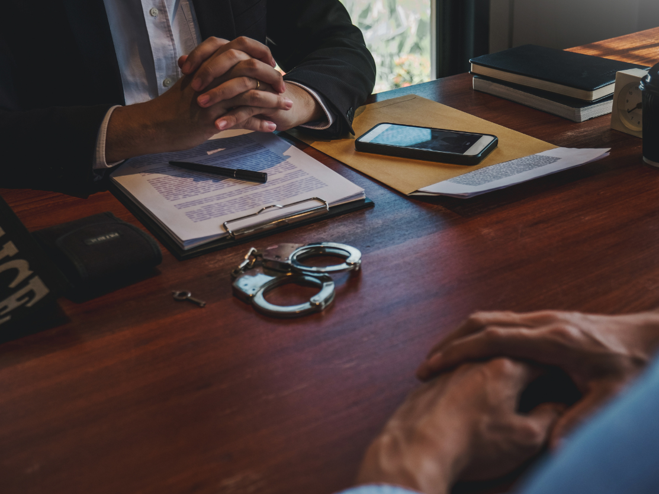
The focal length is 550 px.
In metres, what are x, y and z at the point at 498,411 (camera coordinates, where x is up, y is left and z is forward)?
(-0.13, -0.14, 0.44)

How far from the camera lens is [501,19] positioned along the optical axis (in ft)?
11.0

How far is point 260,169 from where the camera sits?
1.00 m

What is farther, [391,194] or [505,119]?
[505,119]

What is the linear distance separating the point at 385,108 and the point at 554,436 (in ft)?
3.19

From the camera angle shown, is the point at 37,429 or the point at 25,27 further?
the point at 25,27

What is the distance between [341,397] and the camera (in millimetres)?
523

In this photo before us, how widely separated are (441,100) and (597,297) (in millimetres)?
809

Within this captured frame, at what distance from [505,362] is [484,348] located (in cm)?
2

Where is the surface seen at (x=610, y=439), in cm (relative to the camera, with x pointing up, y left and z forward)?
(-8, -11, 22)

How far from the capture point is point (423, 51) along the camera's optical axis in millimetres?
3335

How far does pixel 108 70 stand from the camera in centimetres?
131

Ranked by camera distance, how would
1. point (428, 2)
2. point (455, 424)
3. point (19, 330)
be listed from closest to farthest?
1. point (455, 424)
2. point (19, 330)
3. point (428, 2)

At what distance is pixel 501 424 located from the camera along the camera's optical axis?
43cm

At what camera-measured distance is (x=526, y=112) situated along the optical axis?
1.21m

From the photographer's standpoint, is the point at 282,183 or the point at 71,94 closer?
the point at 282,183

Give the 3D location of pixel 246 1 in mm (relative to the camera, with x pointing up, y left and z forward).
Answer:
(665, 226, 1481)

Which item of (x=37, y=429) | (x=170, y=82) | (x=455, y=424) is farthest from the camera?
(x=170, y=82)

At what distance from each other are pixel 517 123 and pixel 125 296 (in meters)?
0.86

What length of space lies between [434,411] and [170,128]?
783 mm

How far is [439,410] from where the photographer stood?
445 mm

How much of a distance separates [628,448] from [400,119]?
1036 millimetres

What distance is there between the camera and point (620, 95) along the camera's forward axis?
105cm
